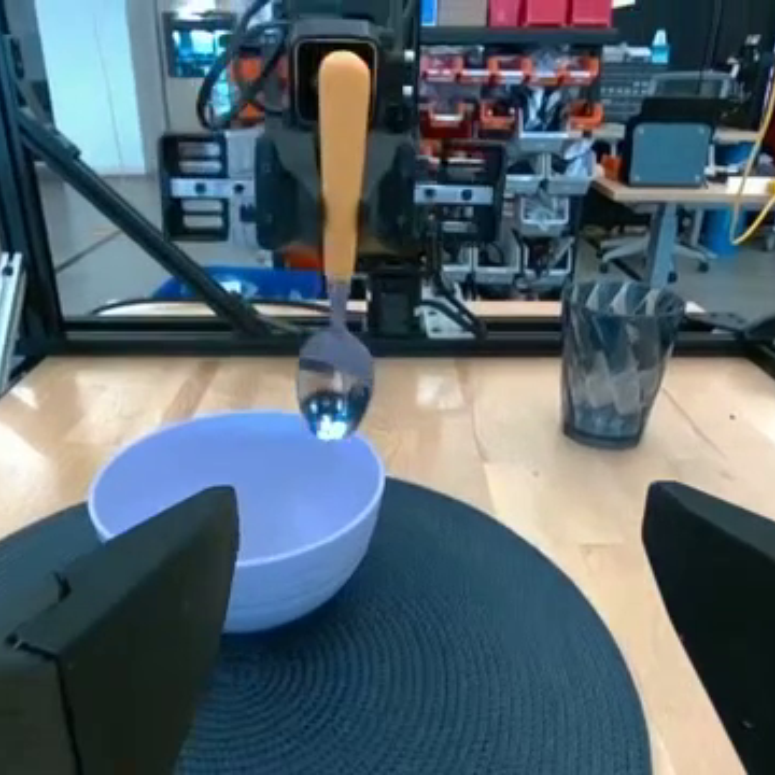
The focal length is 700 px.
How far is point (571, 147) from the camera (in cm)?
212.9
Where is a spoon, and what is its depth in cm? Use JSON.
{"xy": [336, 358], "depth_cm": 33.8}
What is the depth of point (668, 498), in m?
0.100
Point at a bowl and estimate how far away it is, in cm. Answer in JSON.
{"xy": [304, 481], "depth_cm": 42.0}
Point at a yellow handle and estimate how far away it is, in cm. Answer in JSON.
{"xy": [347, 82], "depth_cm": 26.6}
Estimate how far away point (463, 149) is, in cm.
39.5
